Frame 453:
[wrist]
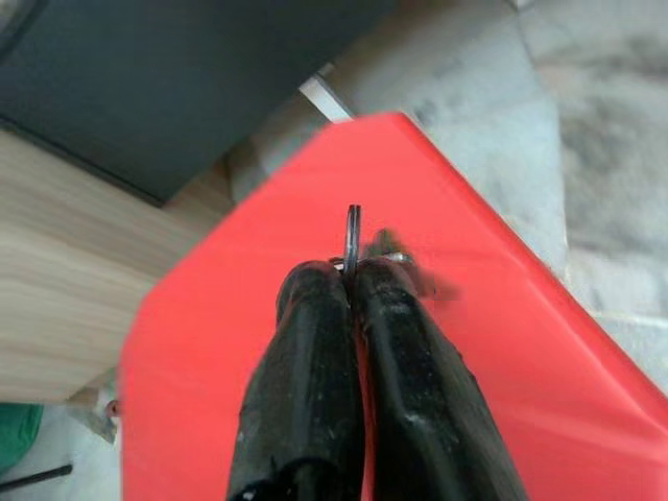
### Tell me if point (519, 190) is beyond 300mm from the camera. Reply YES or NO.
YES.

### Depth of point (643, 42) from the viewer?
It's about 624mm away.

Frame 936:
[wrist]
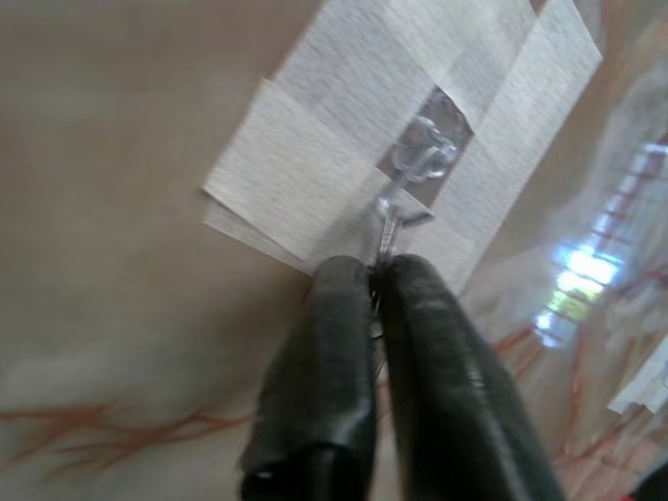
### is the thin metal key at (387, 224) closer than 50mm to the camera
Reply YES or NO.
NO.

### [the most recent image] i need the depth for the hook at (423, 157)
113mm or so.

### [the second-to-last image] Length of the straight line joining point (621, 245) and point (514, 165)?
It comes to 205mm.

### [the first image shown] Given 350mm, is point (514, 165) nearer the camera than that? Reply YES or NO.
NO.

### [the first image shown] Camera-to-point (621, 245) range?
552mm.

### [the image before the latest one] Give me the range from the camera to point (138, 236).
Around 735mm.

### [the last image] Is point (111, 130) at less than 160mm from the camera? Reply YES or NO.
YES.

